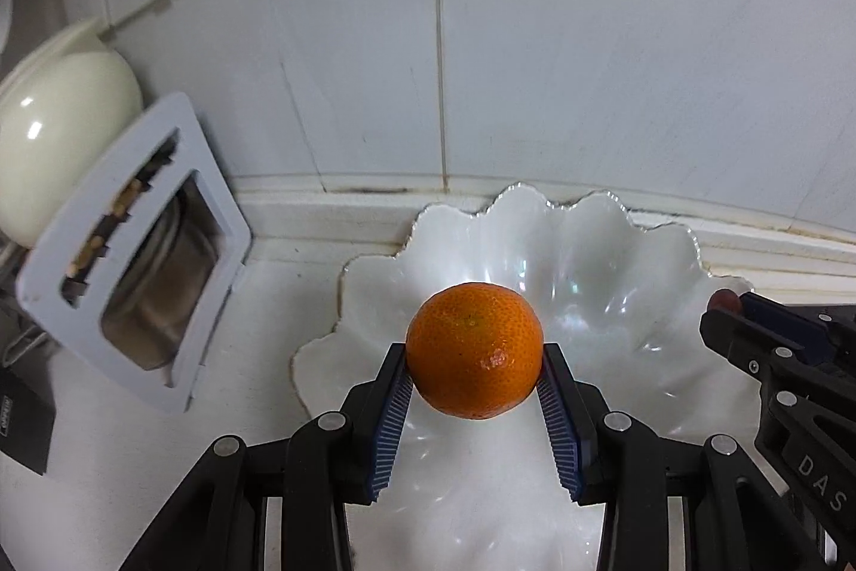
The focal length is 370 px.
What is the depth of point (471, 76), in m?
0.207
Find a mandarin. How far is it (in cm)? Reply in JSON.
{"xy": [476, 339], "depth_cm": 9.9}
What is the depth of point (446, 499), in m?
0.173
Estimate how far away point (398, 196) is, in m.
0.282
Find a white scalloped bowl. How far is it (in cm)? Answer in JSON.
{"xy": [472, 539], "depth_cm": 15.8}
